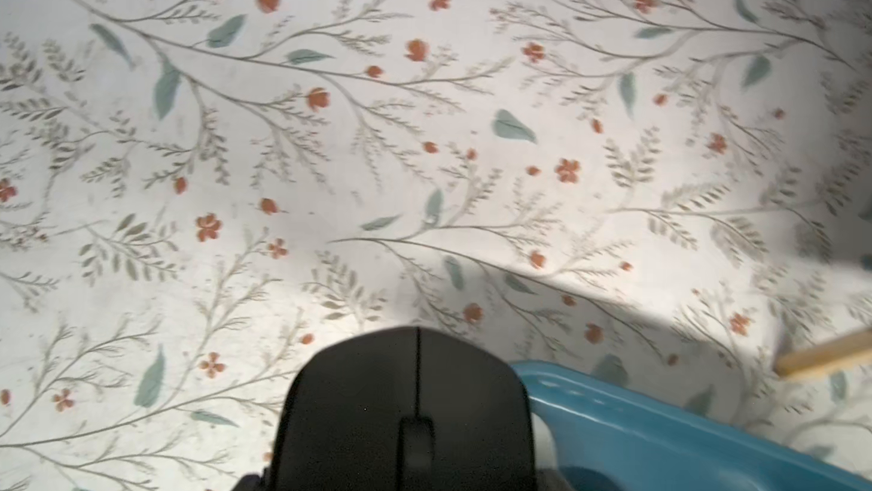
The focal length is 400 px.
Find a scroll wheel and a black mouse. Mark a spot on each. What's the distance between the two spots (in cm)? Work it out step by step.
Scroll wheel: pixel (415, 439), depth ≈ 7.9 cm
Black mouse: pixel (399, 479), depth ≈ 7.7 cm
Difference in the image plane ≈ 0.7 cm
Depth difference = 7.9 − 7.7 = 0.2 cm
Distance = √(difference in the image plane² + depth difference²) = √(0.7² + 0.2²) = 0.7 cm
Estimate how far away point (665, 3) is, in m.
0.287
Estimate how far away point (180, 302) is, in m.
0.247
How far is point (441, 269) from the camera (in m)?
0.256
